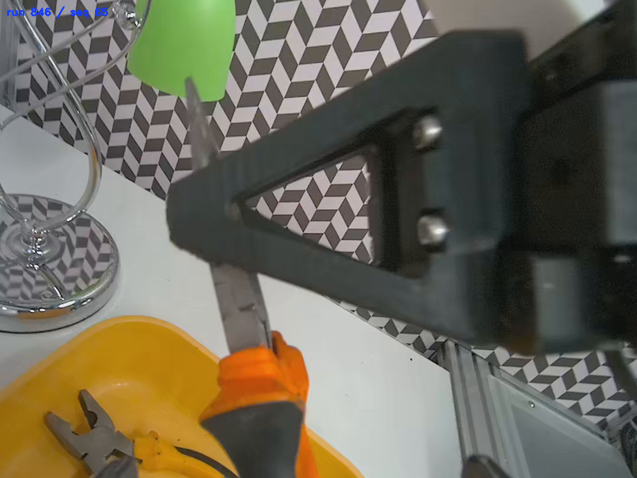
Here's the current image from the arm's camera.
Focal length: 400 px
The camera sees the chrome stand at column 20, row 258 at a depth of 340 millimetres.
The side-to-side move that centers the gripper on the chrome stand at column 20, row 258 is 222 millimetres to the left.
